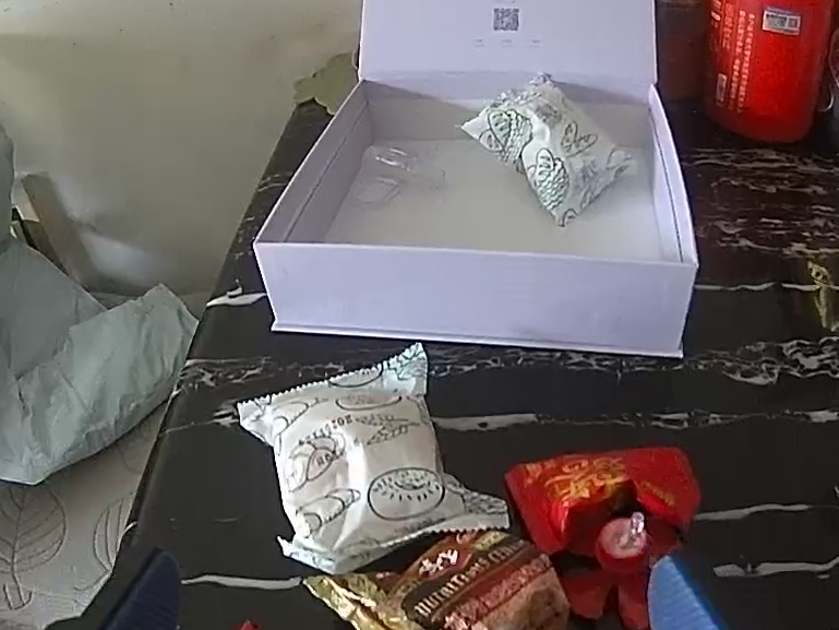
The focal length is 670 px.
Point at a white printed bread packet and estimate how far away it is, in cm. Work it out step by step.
Location: (532, 128)
Edges: (500, 96), (599, 193)
Span in the image = √((599 − 500)² + (193 − 96)²) = 139 px
True span ≈ 9.1 cm
Distance from the camera = focal length × true span / span in the image = 670 × 9.1 / 139 = 43.9 cm
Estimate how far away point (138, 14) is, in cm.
64.5
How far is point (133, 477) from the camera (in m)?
0.66
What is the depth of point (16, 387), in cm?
68.3
